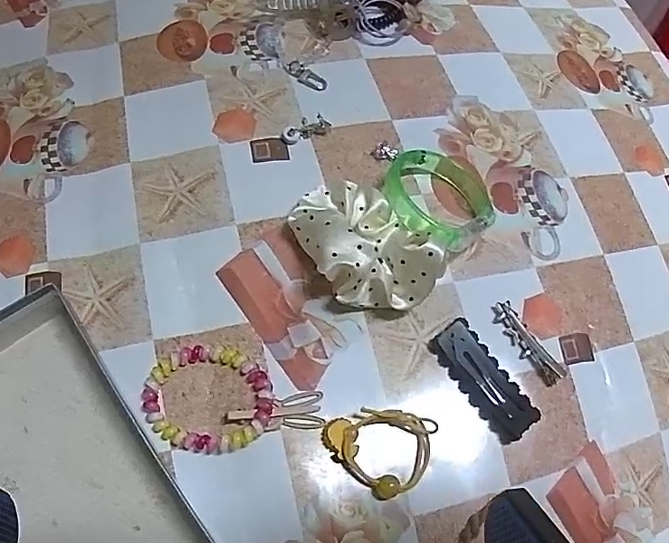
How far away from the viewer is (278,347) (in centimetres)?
28.6

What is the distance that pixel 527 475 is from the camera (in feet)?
0.902

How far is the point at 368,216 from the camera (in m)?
0.304

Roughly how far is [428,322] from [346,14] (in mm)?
228

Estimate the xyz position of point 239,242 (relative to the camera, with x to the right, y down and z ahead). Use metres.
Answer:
(-0.052, -0.016, 0.305)

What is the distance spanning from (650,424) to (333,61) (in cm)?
30.9

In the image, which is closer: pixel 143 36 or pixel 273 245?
pixel 273 245

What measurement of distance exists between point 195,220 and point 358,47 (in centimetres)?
17.3

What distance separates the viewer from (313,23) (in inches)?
14.66

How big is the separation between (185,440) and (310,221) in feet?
0.438

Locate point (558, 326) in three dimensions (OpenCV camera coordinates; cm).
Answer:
(13.2, 2.9, 30.9)

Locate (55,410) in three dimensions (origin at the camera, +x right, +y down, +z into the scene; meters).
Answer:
(-0.144, 0.071, 0.258)

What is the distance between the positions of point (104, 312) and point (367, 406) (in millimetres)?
149

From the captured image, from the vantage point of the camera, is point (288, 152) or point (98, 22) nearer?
point (288, 152)

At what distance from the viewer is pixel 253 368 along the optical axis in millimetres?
280

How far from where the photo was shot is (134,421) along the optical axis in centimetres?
26.1

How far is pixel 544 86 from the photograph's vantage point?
14.91 inches

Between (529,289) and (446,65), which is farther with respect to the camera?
(446,65)

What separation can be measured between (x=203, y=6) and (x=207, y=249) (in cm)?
20.2

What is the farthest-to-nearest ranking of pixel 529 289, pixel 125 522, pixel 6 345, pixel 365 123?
pixel 365 123 > pixel 529 289 > pixel 6 345 > pixel 125 522

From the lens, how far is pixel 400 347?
29.3cm

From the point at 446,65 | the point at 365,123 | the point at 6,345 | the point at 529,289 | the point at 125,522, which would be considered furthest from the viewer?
the point at 446,65

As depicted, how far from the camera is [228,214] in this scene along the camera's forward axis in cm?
31.1
